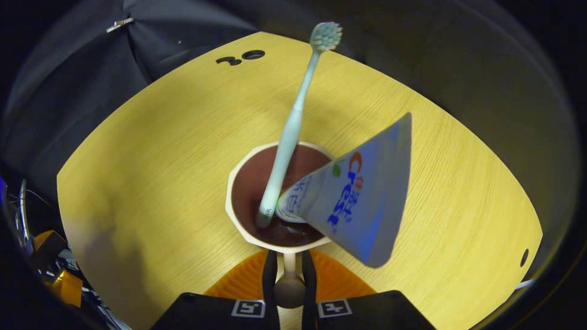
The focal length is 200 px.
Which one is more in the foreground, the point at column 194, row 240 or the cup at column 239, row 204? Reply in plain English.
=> Of the point at column 194, row 240 and the cup at column 239, row 204, nearest the camera position is the cup at column 239, row 204.
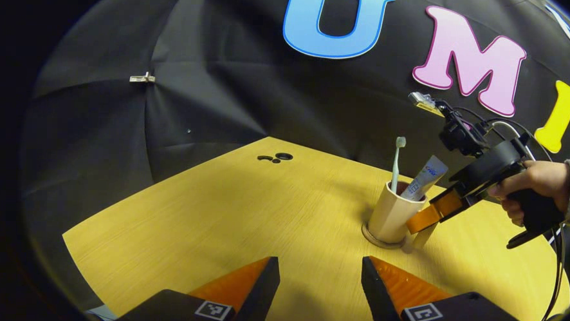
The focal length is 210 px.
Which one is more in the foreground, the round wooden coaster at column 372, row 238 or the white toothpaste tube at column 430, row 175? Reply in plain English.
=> Of the round wooden coaster at column 372, row 238 and the white toothpaste tube at column 430, row 175, nearest the camera position is the white toothpaste tube.
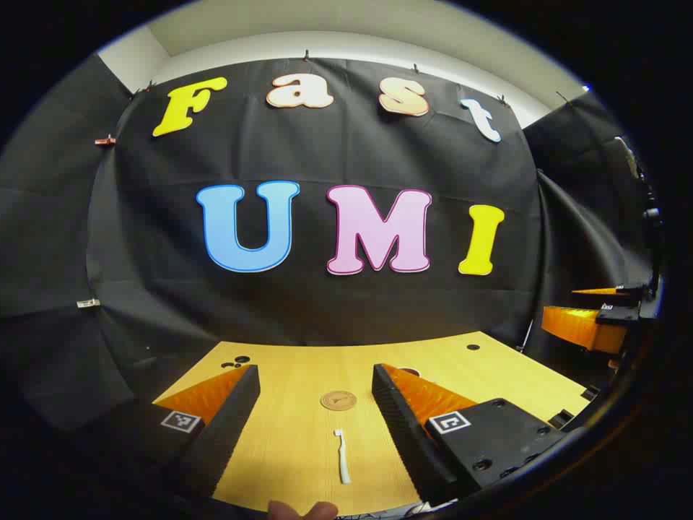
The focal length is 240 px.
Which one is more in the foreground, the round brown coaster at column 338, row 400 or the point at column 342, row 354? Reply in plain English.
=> Of the round brown coaster at column 338, row 400 and the point at column 342, row 354, nearest the camera position is the round brown coaster at column 338, row 400.
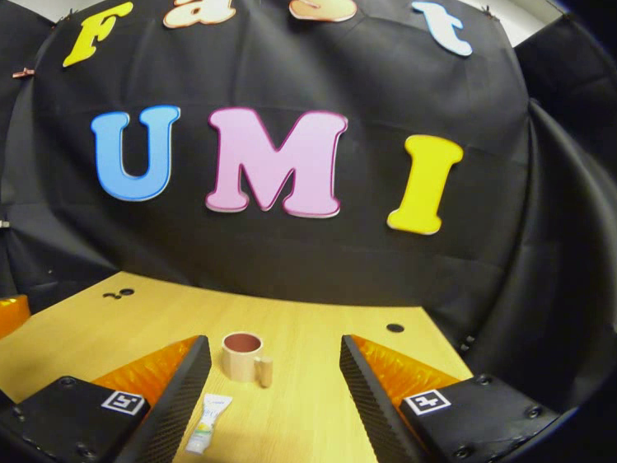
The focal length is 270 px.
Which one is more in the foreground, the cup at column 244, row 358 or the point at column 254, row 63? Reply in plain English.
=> Of the cup at column 244, row 358 and the point at column 254, row 63, nearest the camera position is the cup at column 244, row 358.
